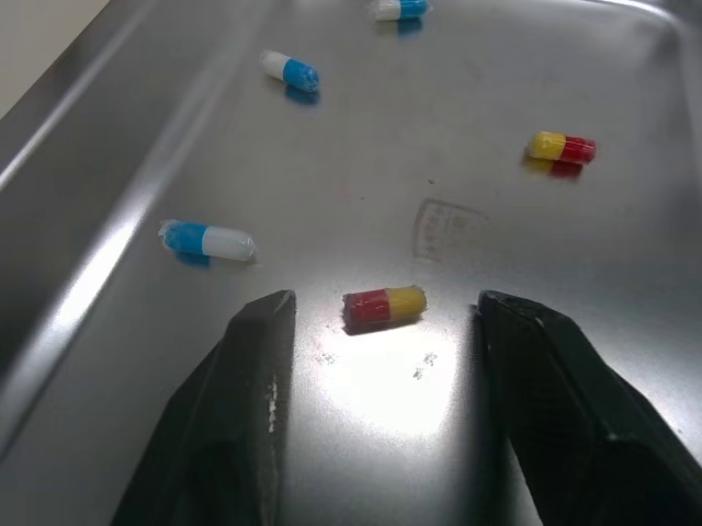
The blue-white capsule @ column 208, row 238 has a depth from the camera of 10.7 cm.
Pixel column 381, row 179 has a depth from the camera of 12.8 cm.
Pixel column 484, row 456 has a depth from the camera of 9.0 cm.
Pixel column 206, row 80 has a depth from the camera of 14.4 cm.
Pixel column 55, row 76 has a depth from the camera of 11.5 cm.
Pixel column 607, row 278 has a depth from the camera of 11.3 cm.
